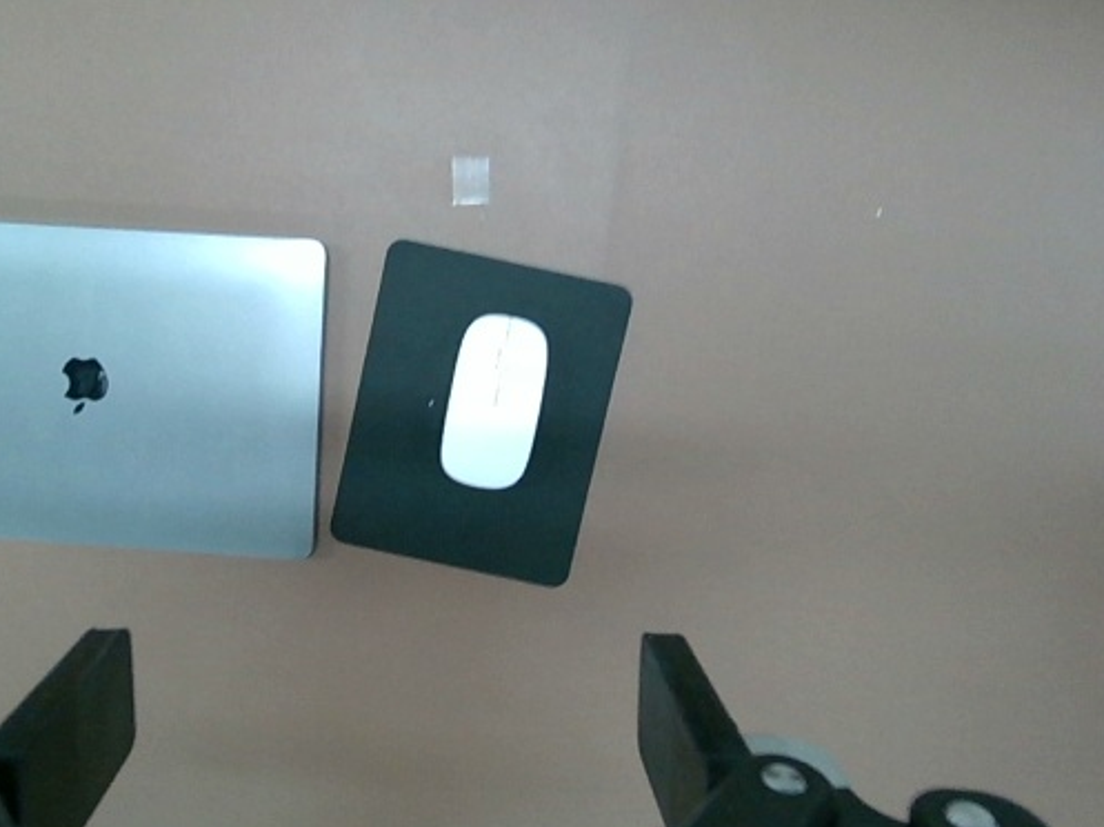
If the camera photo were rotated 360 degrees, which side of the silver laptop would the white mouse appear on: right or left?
right

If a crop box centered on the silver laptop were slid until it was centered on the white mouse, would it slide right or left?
right

